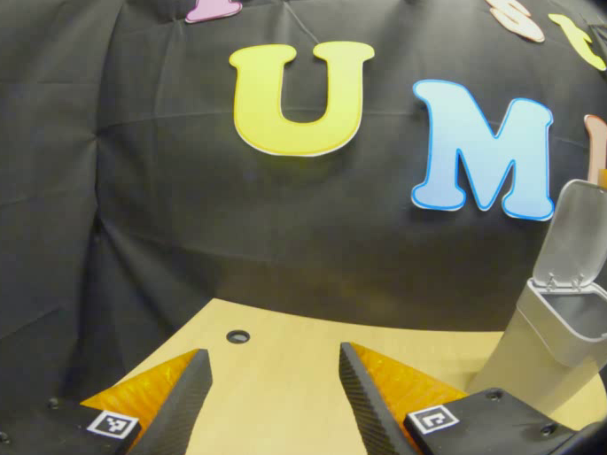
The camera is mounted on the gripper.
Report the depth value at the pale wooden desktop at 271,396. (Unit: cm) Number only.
48.6
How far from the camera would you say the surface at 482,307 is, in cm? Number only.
63.4
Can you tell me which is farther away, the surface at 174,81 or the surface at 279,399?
surface at 174,81
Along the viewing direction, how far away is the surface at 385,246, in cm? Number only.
65.1
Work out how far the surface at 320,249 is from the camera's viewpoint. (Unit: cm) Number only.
68.6
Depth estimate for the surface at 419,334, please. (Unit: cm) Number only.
71.2
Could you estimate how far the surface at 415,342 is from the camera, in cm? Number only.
67.6
